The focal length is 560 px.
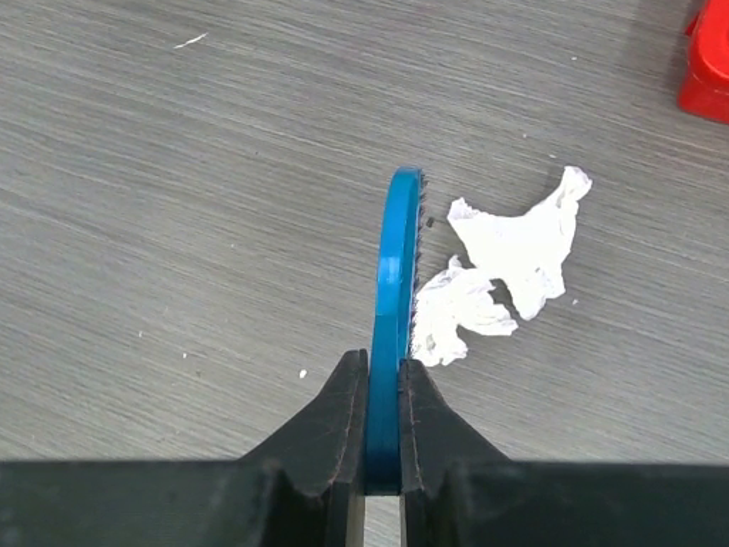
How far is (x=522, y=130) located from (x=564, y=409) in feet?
0.565

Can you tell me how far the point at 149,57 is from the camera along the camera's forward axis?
39.6 cm

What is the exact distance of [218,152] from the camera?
0.378m

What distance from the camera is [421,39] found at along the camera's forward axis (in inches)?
14.25

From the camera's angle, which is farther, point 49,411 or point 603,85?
point 49,411

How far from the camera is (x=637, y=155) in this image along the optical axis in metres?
0.329

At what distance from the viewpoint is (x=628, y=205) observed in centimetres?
32.6

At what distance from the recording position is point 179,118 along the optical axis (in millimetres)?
387

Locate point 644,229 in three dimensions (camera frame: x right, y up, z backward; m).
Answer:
(0.167, 0.026, -0.323)

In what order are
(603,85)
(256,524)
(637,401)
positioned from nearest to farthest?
1. (256,524)
2. (637,401)
3. (603,85)

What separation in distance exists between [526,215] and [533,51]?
0.358ft

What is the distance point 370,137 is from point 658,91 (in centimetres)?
17.8

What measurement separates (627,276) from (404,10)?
22.0cm

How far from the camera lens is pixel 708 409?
0.304m

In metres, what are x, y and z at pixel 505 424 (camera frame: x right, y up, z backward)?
(0.084, -0.090, -0.324)

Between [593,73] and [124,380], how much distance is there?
35.8cm

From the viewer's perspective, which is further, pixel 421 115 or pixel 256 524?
pixel 421 115

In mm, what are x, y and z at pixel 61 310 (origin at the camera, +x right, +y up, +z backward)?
(-205, -25, -386)

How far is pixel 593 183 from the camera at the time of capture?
1.088 feet

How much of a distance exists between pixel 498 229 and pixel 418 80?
0.376 ft

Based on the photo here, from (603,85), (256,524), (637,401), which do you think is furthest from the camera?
(603,85)

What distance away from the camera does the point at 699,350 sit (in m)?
0.309

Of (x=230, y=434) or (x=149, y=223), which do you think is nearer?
(x=230, y=434)
